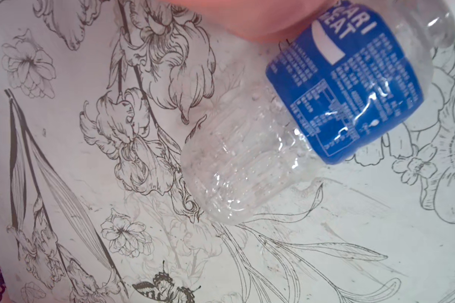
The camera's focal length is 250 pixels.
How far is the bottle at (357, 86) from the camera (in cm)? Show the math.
Physical span ≈ 5.9 cm
Opposite edges: (308, 27), (391, 127)
Span in pixels = √((391 - 308)² + (127 - 27)²) = 130 px
Distance = focal length · physical span / span in pixels = 250 · 5.9 / 130 = 11.3 cm
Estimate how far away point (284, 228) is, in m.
0.212
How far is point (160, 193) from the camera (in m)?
0.241
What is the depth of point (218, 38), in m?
0.178
